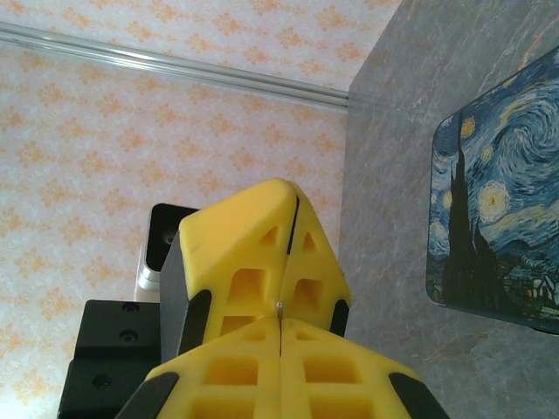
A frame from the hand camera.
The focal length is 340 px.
Q: which one is more distant the spot at pixel (x=351, y=118) or the spot at pixel (x=303, y=271)
A: It would be the spot at pixel (x=351, y=118).
Q: For this photo, is the spot at pixel (x=480, y=240) or the spot at pixel (x=355, y=332) closer to the camera?
A: The spot at pixel (x=480, y=240), it seems.
Q: i need the depth for the spot at pixel (x=401, y=178)
In metres, please.
A: Looks like 0.455 metres.
Q: Estimate depth: the spot at pixel (x=334, y=225). In metres, please.
A: Approximately 0.770 metres.
Q: Between the spot at pixel (x=355, y=332) and the spot at pixel (x=274, y=44), how far is it in metres?
A: My estimate is 0.573 metres.
Q: 0.3 metres: is the spot at pixel (x=274, y=44) farther than that from the camera? Reply YES or NO.
A: YES
Q: how far between the spot at pixel (x=480, y=240) and the spot at pixel (x=351, y=118)
In metres, please.
A: Roughly 0.572 metres in a straight line.
Q: Find the real distance, not the image one, between the spot at pixel (x=303, y=271) and the spot at pixel (x=334, y=225). In metres, please.
A: Best guess: 0.683 metres.
